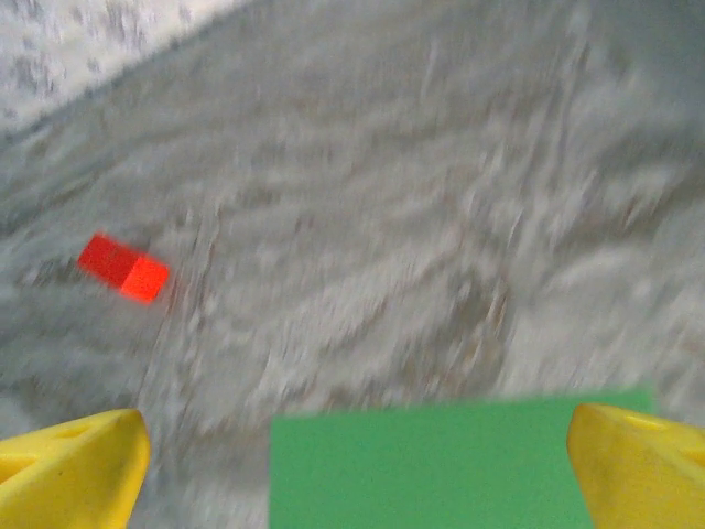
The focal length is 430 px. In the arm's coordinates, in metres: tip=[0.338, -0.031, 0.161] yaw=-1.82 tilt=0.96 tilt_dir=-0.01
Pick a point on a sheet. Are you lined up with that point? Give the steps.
Sheet: at (441, 464)
Where the gripper would land if it went straight down: (452, 459)
Error right in the image ≈ -0.006 m
Error up in the image ≈ -0.002 m
Image right, in the arm's axes = (cos(yaw), sin(yaw)) = (cos(-1.82), sin(-1.82)) = (-0.247, -0.969)
Image up, in the arm's axes = (-sin(yaw), cos(yaw)) = (0.969, -0.247)
Move = error right × image right + error up × image up = -0.006 × (-0.247, -0.969) + (-0.002) × (0.969, -0.247) = (0.000, 0.006) m
Target = tip + move = (0.338, -0.031) + (0.000, 0.006) = (0.338, -0.025) m
Distance to move = √(0.000² + 0.006²) = 0.006 m
Lined up (within 0.02 m)? 0.006 < 0.02, so yes
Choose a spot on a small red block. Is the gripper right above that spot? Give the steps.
Small red block: at (123, 268)
Where the gripper would land if it went straight down: (452, 459)
Error right in the image ≈ -0.208 m
Error up in the image ≈ 0.128 m
Image right, in the arm's axes = (cos(yaw), sin(yaw)) = (cos(-1.82), sin(-1.82)) = (-0.247, -0.969)
Image up, in the arm's axes = (-sin(yaw), cos(yaw)) = (0.969, -0.247)
Move = error right × image right + error up × image up = -0.208 × (-0.247, -0.969) + 0.128 × (0.969, -0.247) = (0.175, 0.170) m
Target = tip + move = (0.338, -0.031) + (0.175, 0.170) = (0.513, 0.139) m
Distance to move = √(0.175² + 0.170²) = 0.244 m
Lined up (within 0.02 m)? 0.244 ≥ 0.02, so no
